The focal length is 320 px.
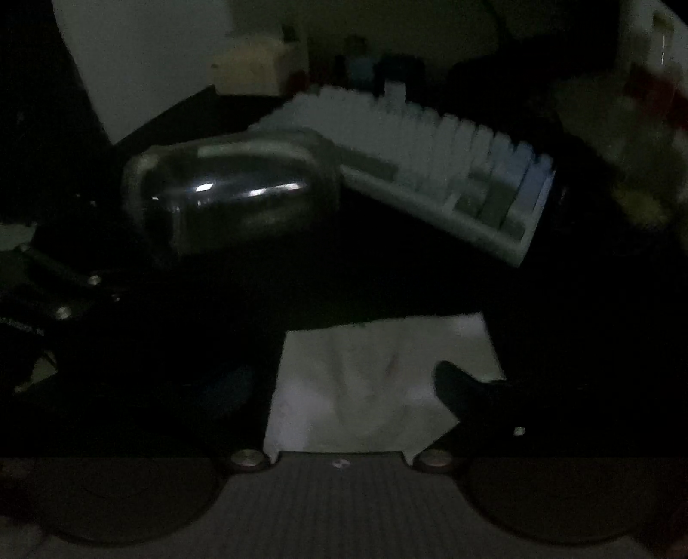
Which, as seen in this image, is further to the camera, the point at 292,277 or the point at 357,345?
the point at 292,277

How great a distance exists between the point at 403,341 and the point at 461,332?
3.7 cm

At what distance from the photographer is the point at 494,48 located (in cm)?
32.5

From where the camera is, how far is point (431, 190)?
24.1cm

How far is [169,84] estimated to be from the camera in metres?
0.804

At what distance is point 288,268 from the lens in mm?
233

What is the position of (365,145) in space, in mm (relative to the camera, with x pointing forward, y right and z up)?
(279, 21, 132)

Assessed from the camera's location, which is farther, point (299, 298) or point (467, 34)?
point (467, 34)

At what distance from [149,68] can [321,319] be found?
1116 mm

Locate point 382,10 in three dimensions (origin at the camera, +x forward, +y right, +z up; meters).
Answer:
(0.373, 0.064, 0.443)

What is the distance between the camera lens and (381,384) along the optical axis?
17.7 centimetres

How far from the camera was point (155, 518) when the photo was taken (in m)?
0.037

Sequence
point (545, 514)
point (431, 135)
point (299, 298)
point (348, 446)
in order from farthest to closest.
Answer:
point (431, 135), point (299, 298), point (348, 446), point (545, 514)

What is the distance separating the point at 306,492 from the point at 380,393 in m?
0.129

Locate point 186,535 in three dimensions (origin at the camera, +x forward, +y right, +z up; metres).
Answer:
(0.035, -0.024, -0.038)

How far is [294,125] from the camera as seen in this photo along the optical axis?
1.053 feet

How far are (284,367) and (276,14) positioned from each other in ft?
2.219

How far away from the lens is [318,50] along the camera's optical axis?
1.635ft

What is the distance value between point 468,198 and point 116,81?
1223 millimetres

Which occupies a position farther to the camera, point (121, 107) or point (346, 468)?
point (121, 107)

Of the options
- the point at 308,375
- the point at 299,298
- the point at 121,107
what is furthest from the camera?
the point at 121,107

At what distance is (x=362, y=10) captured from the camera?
0.389m

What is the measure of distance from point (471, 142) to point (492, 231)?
107 mm
